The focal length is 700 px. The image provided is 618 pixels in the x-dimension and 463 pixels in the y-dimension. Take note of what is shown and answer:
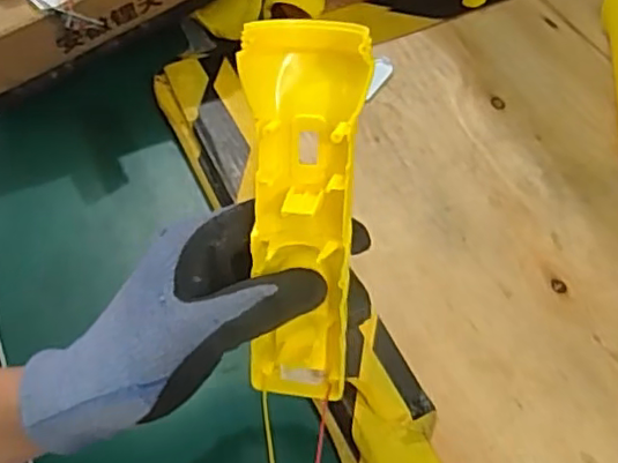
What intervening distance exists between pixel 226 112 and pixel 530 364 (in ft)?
0.901

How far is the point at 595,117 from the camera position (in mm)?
527

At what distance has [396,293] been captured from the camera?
435 millimetres

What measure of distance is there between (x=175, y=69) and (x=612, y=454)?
39.0 centimetres

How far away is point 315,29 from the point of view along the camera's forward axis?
0.914ft

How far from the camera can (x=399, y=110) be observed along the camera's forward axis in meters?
0.519

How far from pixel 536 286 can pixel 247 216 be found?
0.222m

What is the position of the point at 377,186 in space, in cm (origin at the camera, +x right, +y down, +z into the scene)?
(4.7, -3.1, 47.9)

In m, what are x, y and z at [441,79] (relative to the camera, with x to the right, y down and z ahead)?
(0.103, -0.118, 0.536)

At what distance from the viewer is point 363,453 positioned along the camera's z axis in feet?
1.252

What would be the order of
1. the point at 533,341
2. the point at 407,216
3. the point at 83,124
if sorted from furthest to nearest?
1. the point at 83,124
2. the point at 407,216
3. the point at 533,341

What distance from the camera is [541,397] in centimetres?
40.2

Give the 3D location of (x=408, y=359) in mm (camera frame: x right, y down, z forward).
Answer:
(58, 74, 410)

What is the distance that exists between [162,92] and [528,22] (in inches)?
12.10

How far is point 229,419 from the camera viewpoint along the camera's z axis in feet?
1.347

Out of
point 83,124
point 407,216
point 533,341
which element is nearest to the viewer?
point 533,341

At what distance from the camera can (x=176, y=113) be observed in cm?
51.7

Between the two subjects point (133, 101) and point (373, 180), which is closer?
point (373, 180)

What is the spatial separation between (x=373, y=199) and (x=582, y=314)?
15.0cm

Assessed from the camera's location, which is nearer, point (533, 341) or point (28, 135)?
point (533, 341)

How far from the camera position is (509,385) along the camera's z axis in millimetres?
405

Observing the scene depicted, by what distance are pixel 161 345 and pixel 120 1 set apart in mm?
298
